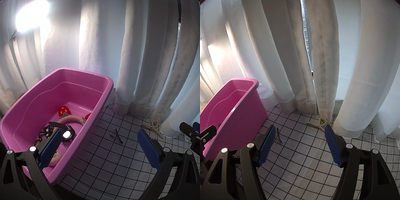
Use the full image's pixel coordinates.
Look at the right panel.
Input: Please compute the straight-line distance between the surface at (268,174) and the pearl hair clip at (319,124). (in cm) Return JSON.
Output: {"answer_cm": 26.8}
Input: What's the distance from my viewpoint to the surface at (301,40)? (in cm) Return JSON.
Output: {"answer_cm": 19.9}
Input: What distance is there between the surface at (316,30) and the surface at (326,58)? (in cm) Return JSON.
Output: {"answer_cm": 7.0}
